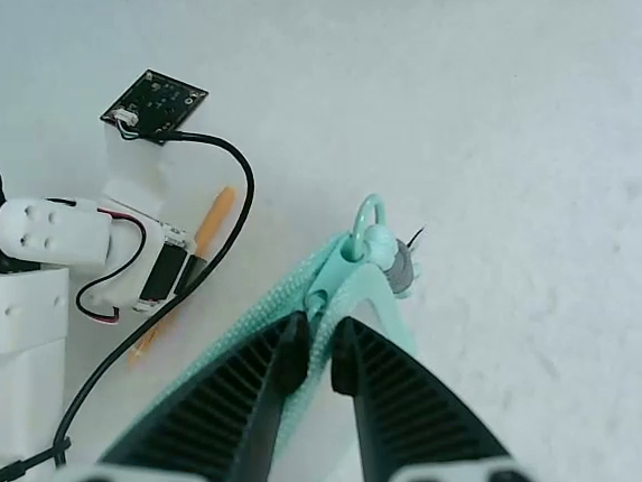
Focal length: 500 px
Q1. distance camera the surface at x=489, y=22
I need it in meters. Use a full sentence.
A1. The depth of the surface at x=489, y=22 is 0.340 meters.

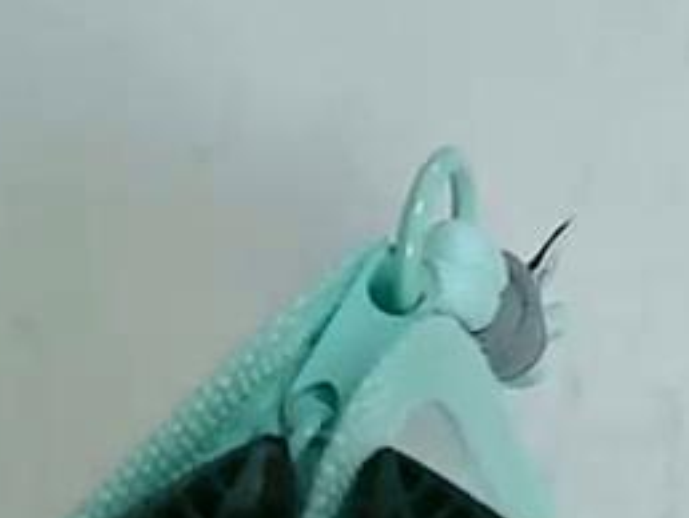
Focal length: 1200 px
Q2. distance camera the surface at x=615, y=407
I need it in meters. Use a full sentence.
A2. The depth of the surface at x=615, y=407 is 0.307 meters.

